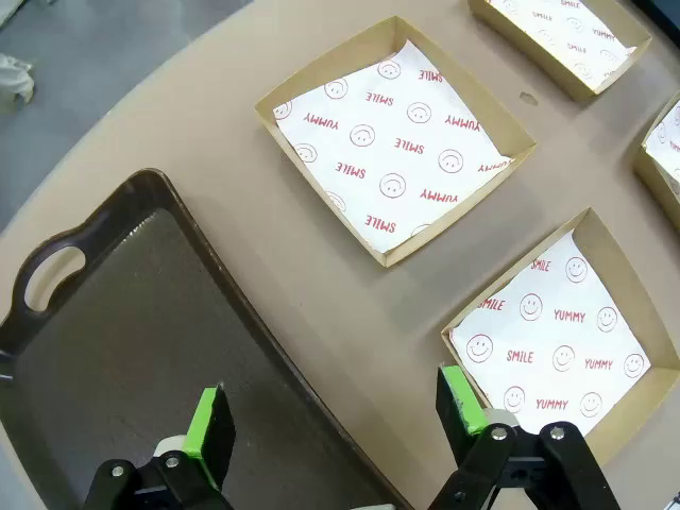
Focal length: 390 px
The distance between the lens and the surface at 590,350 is 22 centimeters.
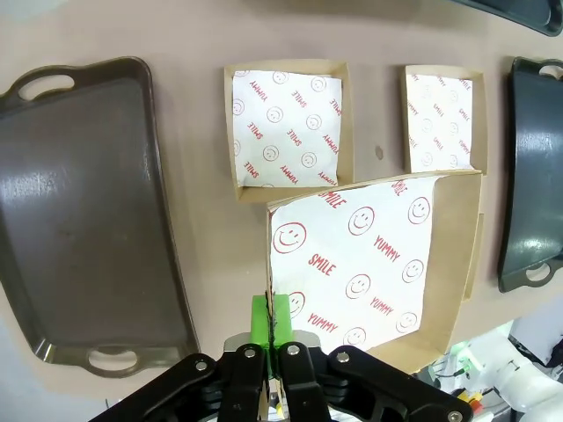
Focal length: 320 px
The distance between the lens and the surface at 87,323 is 37 centimeters.
